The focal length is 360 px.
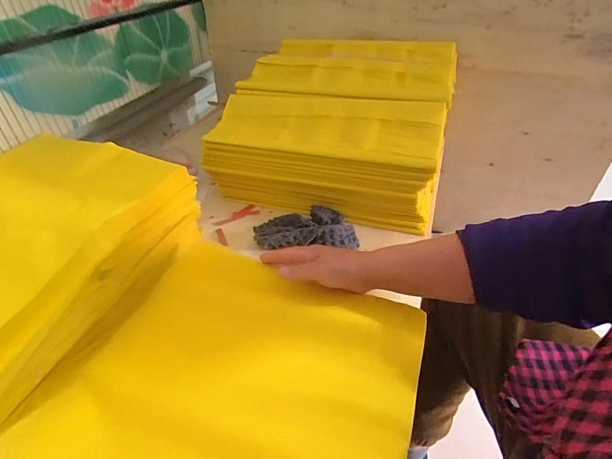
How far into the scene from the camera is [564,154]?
84.3 cm

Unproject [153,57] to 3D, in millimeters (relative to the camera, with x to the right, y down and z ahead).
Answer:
(-338, -381, 796)

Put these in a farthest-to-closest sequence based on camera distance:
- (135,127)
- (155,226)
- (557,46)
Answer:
1. (135,127)
2. (557,46)
3. (155,226)

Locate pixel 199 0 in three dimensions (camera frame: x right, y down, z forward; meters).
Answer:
(-0.269, -0.579, 0.906)

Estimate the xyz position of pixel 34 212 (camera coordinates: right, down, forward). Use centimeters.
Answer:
(-31.6, -2.0, 41.8)

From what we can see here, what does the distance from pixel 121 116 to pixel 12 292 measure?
61.6cm

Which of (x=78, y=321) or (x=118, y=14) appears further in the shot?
(x=118, y=14)

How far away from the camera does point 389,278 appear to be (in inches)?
16.86

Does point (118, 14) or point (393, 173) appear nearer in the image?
point (393, 173)

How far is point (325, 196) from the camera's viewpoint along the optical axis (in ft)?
1.962

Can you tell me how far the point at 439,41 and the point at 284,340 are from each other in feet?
2.419

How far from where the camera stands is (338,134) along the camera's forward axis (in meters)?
0.549

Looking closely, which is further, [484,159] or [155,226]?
[484,159]

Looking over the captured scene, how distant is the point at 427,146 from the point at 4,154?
0.611 metres

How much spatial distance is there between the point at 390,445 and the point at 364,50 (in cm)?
70.1

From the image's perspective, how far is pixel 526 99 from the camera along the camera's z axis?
80.6cm

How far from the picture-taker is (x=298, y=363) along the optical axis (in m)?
0.380

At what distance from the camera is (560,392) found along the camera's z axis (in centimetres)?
40.1

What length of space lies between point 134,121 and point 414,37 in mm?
685

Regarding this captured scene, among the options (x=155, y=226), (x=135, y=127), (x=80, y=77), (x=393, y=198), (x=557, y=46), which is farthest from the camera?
(x=135, y=127)

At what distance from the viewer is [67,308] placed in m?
0.381

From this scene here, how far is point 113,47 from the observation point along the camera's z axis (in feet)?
2.268

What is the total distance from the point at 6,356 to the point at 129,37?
0.642 meters
